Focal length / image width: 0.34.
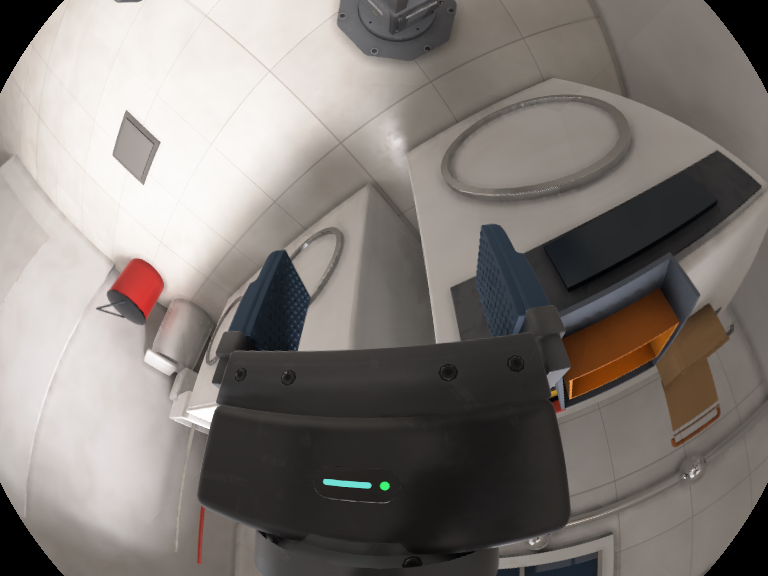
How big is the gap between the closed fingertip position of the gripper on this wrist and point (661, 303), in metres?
0.29

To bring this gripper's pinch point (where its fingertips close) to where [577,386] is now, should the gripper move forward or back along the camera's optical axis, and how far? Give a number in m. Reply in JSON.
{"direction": "forward", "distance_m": 0.123}

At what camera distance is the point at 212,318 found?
1804mm

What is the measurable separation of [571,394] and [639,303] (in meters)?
0.13

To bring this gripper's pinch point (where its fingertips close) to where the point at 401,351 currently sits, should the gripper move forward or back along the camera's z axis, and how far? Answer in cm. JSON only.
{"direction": "back", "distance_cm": 6.4}

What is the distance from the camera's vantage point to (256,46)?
1.860 ft

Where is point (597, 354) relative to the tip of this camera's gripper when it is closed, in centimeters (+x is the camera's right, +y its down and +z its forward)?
(21.0, 7.7, 5.9)

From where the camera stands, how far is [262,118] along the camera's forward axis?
2.604 ft

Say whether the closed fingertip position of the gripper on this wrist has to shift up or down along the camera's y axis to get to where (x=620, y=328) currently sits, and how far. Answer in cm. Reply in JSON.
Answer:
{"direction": "down", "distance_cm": 5.3}

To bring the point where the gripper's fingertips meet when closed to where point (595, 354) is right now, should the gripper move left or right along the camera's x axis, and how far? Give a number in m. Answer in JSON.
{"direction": "right", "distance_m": 0.209}

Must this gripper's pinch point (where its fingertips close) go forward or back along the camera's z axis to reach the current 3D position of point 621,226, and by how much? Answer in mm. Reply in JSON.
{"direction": "forward", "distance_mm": 109}

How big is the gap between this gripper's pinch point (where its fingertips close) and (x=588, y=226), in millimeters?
331

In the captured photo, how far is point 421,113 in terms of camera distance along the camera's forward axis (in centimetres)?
80.7

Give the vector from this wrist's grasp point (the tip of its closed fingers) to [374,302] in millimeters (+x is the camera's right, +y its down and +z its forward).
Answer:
(-25, 49, 530)

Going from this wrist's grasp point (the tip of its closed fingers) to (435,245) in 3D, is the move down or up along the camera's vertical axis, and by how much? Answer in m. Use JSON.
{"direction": "up", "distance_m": 0.071}

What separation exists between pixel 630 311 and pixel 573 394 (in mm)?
133

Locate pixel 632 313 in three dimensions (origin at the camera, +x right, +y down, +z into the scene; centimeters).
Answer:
(25.6, 2.6, 18.0)

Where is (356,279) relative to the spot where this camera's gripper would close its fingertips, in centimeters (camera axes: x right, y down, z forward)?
(-6.9, -0.9, 51.5)

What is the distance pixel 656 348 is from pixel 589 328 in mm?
132

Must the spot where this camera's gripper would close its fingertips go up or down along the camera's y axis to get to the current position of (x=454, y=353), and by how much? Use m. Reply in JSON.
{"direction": "down", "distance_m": 0.029}
